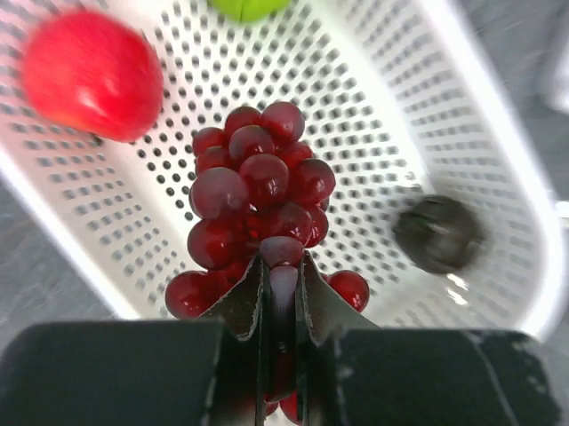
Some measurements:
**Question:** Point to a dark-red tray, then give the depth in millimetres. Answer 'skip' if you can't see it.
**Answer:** skip

**Question:** Give a pixel on the small dark ball, and its distance along the optical axis in millimetres. Answer 'skip' if you can't see it.
**Answer:** (439, 232), 242 millimetres

**Question:** What's the camera's distance to the red apple at (92, 74) in millimetres? Leave out the unit. Answer 'skip' if you can't see it.
**Answer:** 203

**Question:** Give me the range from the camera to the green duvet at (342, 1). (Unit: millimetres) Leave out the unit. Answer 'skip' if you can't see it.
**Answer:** skip

